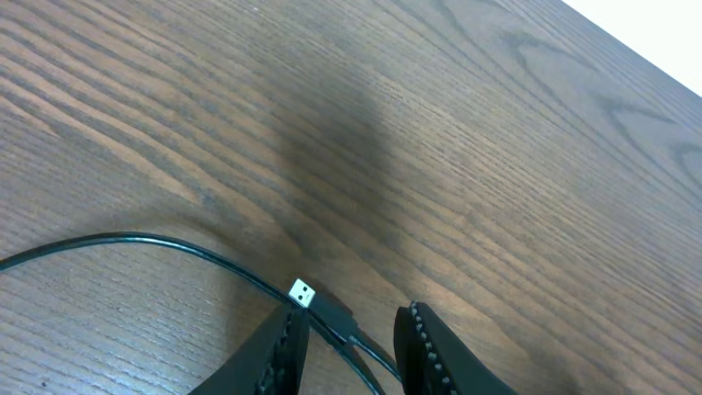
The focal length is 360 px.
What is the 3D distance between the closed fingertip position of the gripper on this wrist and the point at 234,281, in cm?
10.8

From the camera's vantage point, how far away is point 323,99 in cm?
23.5

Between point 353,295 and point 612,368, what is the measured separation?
196 mm

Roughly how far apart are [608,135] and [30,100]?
422mm

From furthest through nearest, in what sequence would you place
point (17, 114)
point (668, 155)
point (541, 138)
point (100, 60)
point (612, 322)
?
1. point (668, 155)
2. point (541, 138)
3. point (612, 322)
4. point (100, 60)
5. point (17, 114)

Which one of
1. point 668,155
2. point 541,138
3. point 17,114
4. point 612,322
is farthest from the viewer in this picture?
point 668,155

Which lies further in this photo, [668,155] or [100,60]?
[668,155]

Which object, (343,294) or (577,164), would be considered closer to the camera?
(343,294)

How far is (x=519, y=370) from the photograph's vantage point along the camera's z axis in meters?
0.22

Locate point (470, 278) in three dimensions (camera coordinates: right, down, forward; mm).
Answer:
(75, 52, 230)

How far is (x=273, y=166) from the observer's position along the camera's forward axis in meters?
0.21

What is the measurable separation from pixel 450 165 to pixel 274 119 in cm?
12.4

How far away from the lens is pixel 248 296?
0.602 ft

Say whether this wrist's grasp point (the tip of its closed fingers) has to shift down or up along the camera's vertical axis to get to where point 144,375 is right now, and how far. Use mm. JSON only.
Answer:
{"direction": "down", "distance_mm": 47}

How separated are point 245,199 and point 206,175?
0.080 feet

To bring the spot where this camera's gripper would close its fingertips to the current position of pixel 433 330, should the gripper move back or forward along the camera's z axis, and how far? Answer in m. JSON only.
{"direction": "back", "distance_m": 0.018}

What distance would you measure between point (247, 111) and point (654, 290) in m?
0.34

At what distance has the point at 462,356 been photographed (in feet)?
0.22

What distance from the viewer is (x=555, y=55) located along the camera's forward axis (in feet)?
1.10

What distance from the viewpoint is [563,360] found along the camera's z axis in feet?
0.77

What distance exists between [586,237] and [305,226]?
220 mm

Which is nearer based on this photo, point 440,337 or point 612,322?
point 440,337

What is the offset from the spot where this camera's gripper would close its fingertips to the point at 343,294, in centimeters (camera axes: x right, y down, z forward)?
(-0.5, 2.0, 10.5)

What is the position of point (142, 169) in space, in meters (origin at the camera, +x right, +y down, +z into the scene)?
(-0.111, -0.015, 0.185)

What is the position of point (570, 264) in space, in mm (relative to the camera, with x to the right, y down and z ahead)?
(161, 49, 262)

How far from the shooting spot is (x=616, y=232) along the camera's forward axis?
11.36 inches

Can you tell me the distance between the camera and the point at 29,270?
15.7 cm
